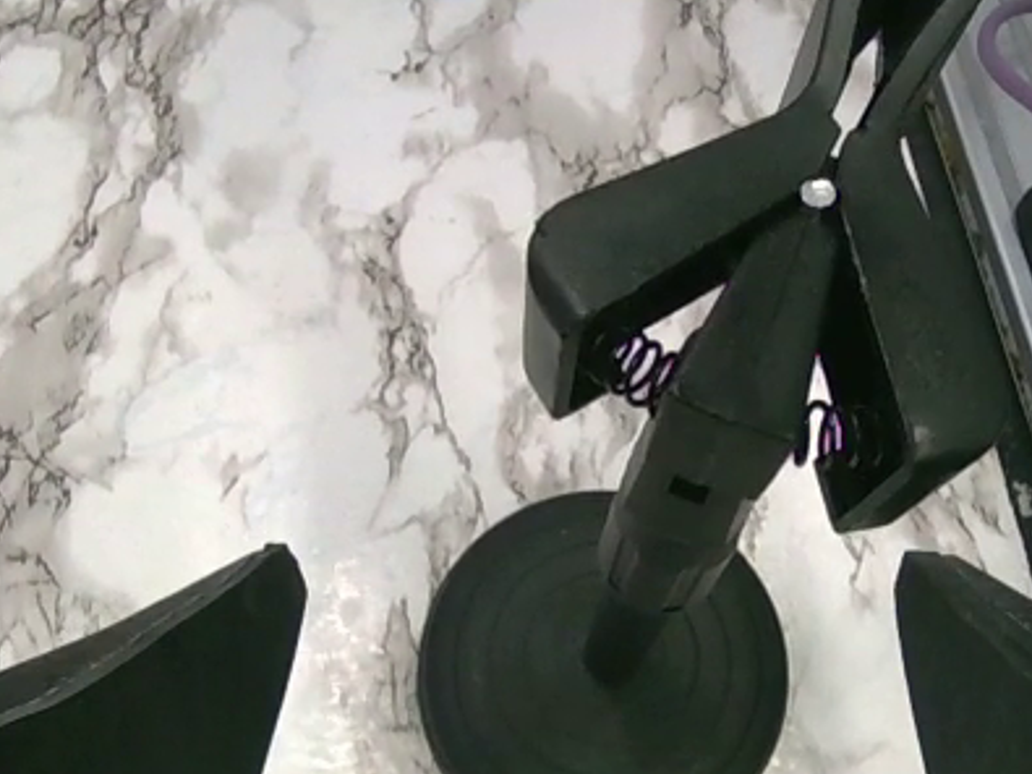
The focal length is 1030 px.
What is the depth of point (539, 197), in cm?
37.7
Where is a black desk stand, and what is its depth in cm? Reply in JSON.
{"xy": [604, 662], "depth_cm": 28.0}
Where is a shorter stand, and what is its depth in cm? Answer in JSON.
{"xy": [586, 770], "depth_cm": 28.7}
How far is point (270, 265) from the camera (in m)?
0.35
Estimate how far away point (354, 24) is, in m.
0.40
